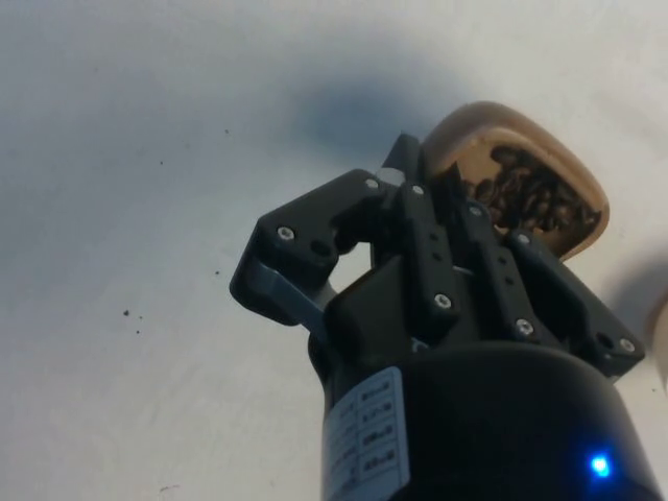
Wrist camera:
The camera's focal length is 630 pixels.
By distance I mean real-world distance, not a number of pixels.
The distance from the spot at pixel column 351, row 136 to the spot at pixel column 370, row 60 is 4 cm.
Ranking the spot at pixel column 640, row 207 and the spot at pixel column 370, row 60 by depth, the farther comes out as the spot at pixel column 640, row 207.
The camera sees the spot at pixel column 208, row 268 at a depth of 37 cm.
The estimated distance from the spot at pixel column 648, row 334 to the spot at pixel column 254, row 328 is 28 cm.
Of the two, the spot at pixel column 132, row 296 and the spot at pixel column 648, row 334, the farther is the spot at pixel column 648, row 334.
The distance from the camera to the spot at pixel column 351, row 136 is 33 cm.
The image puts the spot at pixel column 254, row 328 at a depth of 40 cm.
